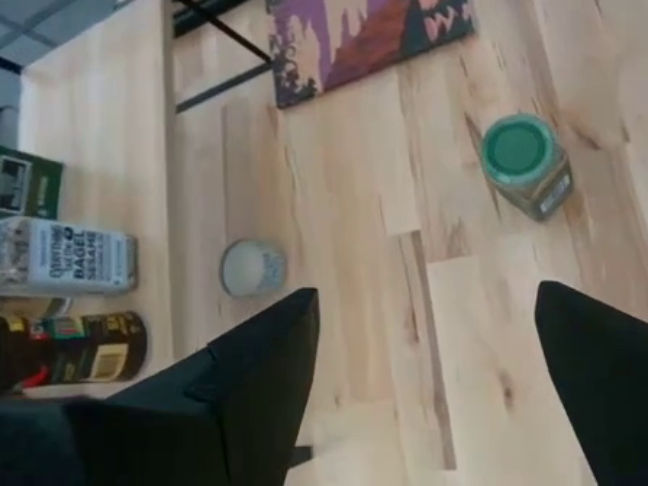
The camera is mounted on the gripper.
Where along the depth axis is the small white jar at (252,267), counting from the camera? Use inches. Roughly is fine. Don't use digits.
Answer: seventeen inches
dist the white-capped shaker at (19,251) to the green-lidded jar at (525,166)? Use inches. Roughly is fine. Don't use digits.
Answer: twelve inches
